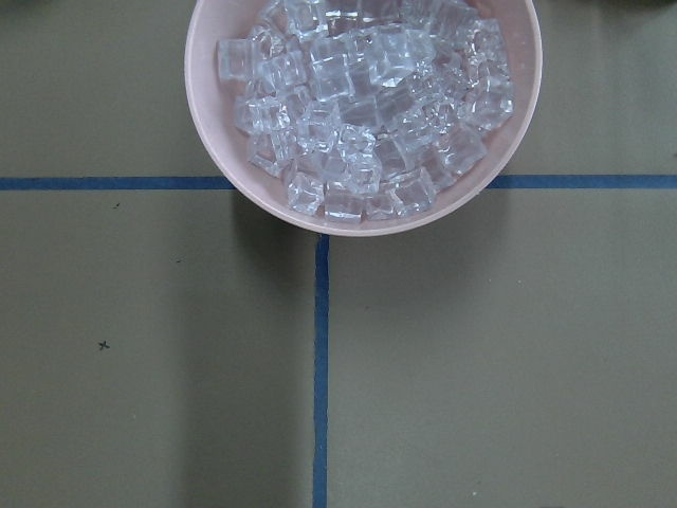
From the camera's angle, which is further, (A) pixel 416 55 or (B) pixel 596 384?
(B) pixel 596 384

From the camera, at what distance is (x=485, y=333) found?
0.362m

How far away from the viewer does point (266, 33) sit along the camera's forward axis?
0.322 meters

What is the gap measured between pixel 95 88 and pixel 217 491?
32.5 centimetres

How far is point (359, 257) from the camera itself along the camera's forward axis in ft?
1.211

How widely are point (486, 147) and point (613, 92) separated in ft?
0.466

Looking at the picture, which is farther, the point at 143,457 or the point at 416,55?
the point at 143,457

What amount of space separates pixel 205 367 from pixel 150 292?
2.81 inches

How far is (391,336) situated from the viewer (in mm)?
365

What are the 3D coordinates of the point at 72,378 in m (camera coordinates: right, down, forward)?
(-0.204, 0.096, 0.374)

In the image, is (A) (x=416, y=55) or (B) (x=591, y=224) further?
(B) (x=591, y=224)

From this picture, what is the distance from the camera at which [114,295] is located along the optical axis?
0.376m

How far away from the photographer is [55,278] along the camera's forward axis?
37.8cm

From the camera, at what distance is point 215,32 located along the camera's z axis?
30.0 centimetres

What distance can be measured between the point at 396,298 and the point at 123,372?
21.5 centimetres

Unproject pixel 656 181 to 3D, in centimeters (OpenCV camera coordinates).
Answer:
(23.6, -5.3, 36.3)

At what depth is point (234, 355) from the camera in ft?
1.212

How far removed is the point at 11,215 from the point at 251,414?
244 millimetres

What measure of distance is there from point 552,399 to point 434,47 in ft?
0.856

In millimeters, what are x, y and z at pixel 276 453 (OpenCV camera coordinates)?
(-47, 150, 364)

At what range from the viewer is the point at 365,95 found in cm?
30.9
